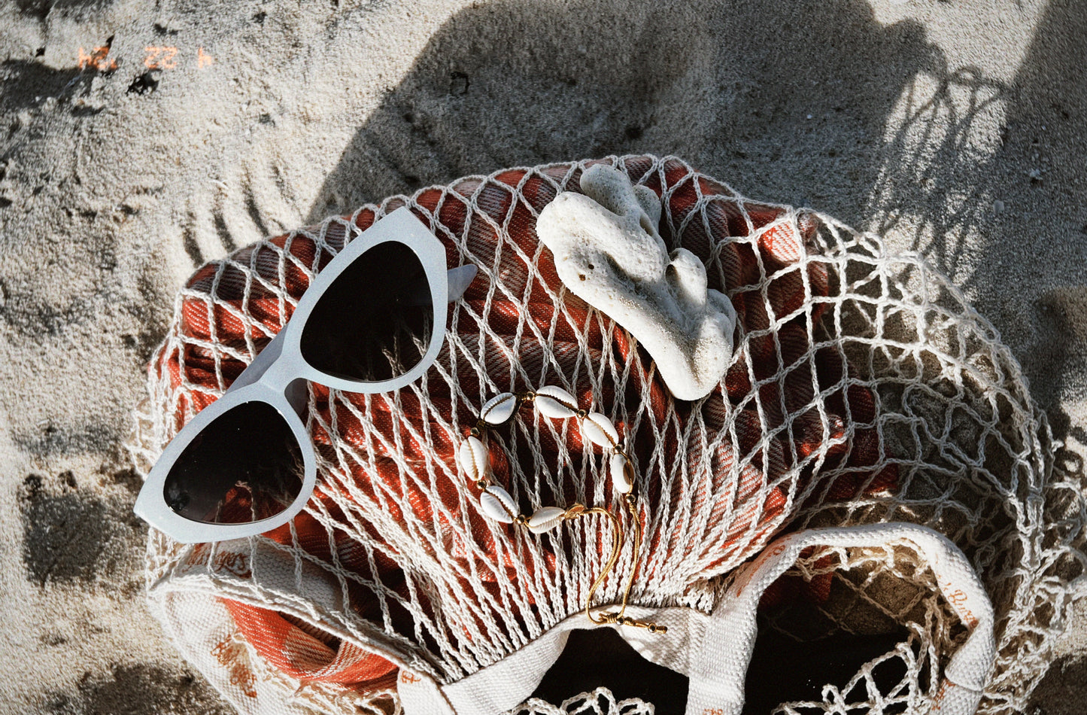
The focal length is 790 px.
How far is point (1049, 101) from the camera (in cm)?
41.6
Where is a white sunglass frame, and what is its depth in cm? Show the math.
Location: (293, 377)
Edges: (159, 530), (432, 236)
Size in pixels = √((432 - 159)² + (530 - 236)²) = 401 px
Real size ≈ 14.7 cm
Distance from the camera = focal length · real size / size in pixels = 790 · 14.7 / 401 = 29.0 cm
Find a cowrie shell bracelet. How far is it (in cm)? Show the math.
Location: (557, 514)
Edges: (496, 397), (666, 631)
Size in pixels = √((666 - 496)² + (631 - 397)²) = 289 px
Real size ≈ 10.5 cm
Distance from the camera = focal length · real size / size in pixels = 790 · 10.5 / 289 = 28.7 cm
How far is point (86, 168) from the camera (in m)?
0.434
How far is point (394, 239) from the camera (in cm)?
29.9
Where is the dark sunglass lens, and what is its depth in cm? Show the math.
Location: (371, 317)
Edges: (329, 373), (417, 257)
Size in pixels = √((417 - 329)² + (373 - 257)²) = 146 px
Real size ≈ 5.5 cm
Distance from the camera = focal length · real size / size in pixels = 790 · 5.5 / 146 = 29.8 cm
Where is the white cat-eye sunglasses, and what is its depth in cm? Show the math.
Location: (271, 394)
Edges: (168, 534), (438, 241)
Size in pixels = √((438 - 168)² + (534 - 241)²) = 398 px
Real size ≈ 14.7 cm
Distance from the camera = focal length · real size / size in pixels = 790 · 14.7 / 398 = 29.2 cm
